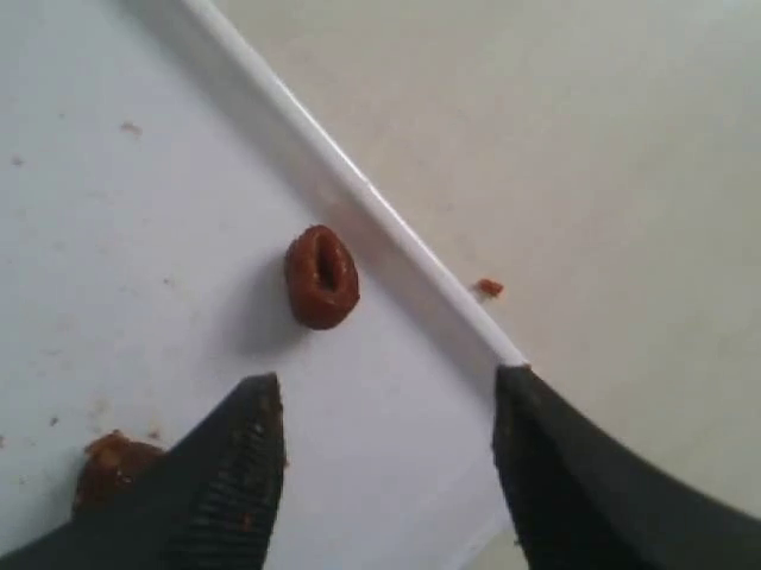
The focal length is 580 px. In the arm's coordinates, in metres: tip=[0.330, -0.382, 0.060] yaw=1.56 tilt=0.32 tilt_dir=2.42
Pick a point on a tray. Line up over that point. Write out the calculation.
Tray: at (164, 171)
Where the gripper would land: (335, 329)
Offset right in the image ≈ -0.052 m
Offset up in the image ≈ 0.051 m
Image right, in the arm's axes = (cos(yaw), sin(yaw)) = (cos(1.56), sin(1.56)) = (0.011, 1.000)
Image up, in the arm's axes = (-sin(yaw), cos(yaw)) = (-1.000, 0.011)
Move = offset right × image right + offset up × image up = -0.052 × (0.011, 1.000) + 0.051 × (-1.000, 0.011) = (-0.052, -0.051) m
New position = tip + move = (0.330, -0.382) + (-0.052, -0.051) = (0.278, -0.433) m
Distance to move = √((-0.052)² + (-0.051)²) = 0.073 m
Lined up already (within 0.02 m)? 0.073 ≥ 0.02, so no
